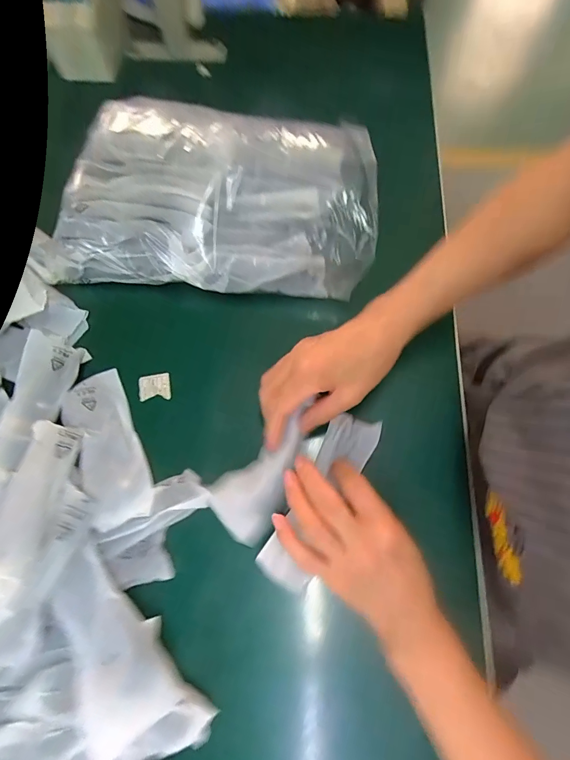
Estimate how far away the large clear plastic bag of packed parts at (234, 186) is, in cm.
38.6
